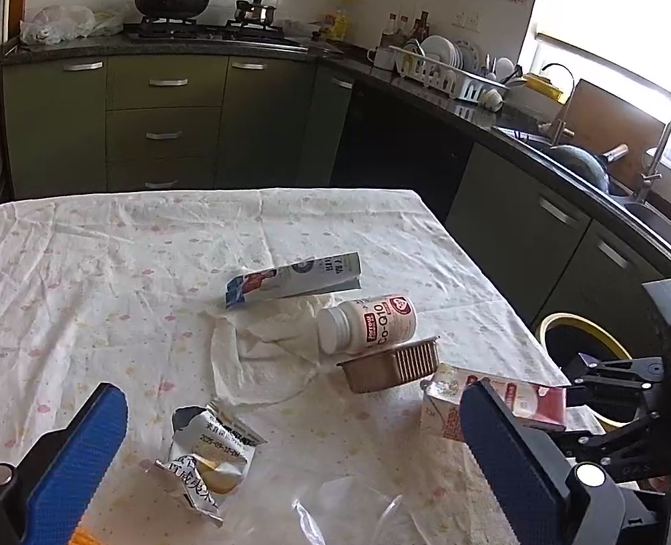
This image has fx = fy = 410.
Find out if the surface at <523, 28> is farther than 23 in from the camera
True or false? -> True
What distance is there between the surface at <117, 47> and the surface at <12, 310>? -> Approximately 50.4 in.
In terms of distance to the camera, which is greater: the surface at <117, 47> or the surface at <194, 83>? -> The surface at <194, 83> is deeper.
Please report the distance between the lens and the surface at <377, 347>. -> I'd estimate 13.9 in.
The surface at <12, 310>: less than 7.8 in from camera? True or false? -> False
What is the distance between the camera and the surface at <63, 98>? -> It's about 44.5 in away.
Roughly how far is the surface at <523, 28> from the surface at <63, 98> in the actual scene? -> ~70.2 in
camera to the surface at <341, 3> distance pls -> Depth: 76.5 in.
